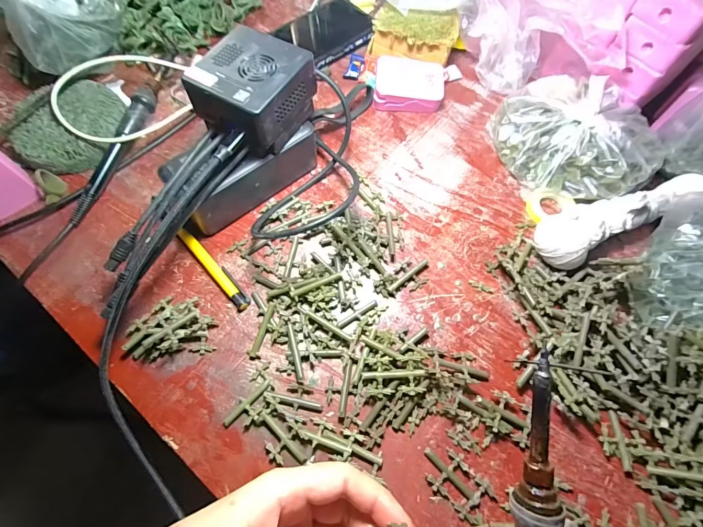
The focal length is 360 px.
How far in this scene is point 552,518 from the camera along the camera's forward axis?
6.40 inches

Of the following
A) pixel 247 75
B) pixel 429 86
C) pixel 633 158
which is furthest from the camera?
pixel 429 86

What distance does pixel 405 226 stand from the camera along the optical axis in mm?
335

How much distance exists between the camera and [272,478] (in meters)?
0.202

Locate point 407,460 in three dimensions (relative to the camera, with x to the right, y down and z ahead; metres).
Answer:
(0.040, 0.140, 0.257)

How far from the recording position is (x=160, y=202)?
284mm

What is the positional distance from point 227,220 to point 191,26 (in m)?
0.274

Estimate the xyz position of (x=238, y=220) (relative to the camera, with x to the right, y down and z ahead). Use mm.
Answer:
(-105, -40, 337)

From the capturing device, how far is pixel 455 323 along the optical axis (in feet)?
0.979

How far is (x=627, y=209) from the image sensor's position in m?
0.304

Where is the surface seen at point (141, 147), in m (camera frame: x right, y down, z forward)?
(-0.219, -0.121, 0.375)

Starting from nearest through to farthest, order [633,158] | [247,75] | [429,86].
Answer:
[247,75] < [633,158] < [429,86]

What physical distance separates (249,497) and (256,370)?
0.331 feet

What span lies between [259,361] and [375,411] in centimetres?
9.8

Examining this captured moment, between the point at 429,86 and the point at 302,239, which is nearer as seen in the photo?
the point at 302,239

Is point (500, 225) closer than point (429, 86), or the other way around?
point (500, 225)

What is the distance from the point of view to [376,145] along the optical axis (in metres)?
0.376

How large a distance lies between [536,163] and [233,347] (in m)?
0.325

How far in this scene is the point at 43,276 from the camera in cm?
31.3

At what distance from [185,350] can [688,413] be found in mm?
373

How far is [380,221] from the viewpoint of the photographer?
0.332 meters

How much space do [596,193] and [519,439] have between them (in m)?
0.226

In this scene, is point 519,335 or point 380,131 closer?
point 519,335
